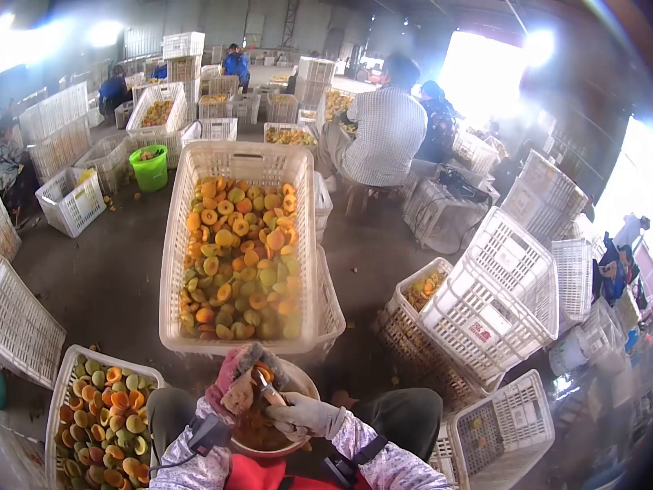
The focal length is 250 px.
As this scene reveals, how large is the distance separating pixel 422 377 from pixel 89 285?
1465 mm

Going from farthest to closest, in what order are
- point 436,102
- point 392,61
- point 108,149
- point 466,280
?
1. point 436,102
2. point 108,149
3. point 392,61
4. point 466,280

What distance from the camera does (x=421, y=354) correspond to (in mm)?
758

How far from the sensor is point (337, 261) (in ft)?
4.13

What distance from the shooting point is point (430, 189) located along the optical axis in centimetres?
132.6

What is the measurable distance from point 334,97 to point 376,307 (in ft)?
4.84

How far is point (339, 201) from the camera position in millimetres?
1583

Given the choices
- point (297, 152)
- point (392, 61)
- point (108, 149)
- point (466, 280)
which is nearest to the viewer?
point (466, 280)

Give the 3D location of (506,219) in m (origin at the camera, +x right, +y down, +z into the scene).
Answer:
(0.697, -0.107, 0.787)

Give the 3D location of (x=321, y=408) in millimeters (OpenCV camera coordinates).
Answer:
(-4, 251, 329)

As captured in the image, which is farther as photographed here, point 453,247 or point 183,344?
point 453,247

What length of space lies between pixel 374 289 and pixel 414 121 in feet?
2.67

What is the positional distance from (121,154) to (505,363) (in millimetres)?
2265

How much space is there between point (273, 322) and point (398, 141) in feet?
3.15

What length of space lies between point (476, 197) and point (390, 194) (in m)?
0.62

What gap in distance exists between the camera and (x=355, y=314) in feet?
3.31

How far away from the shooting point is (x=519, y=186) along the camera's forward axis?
56.30 inches

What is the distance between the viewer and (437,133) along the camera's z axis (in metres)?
1.68

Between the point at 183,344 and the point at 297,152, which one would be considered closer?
the point at 183,344

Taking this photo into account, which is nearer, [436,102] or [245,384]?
[245,384]

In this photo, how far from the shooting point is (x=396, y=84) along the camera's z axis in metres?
1.00

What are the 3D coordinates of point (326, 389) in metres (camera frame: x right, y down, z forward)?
(0.007, 0.468, 0.724)

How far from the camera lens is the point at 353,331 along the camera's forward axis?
971 mm
